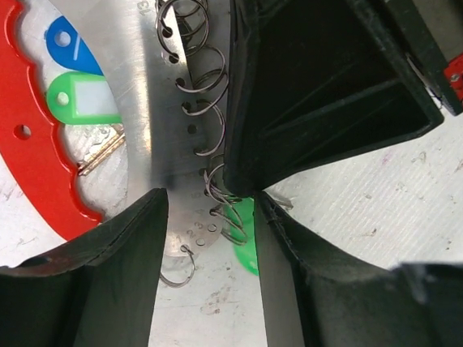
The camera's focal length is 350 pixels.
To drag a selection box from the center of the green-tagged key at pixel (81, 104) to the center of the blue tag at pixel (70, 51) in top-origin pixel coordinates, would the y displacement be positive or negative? negative
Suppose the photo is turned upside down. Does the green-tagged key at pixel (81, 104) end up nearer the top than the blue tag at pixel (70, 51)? yes
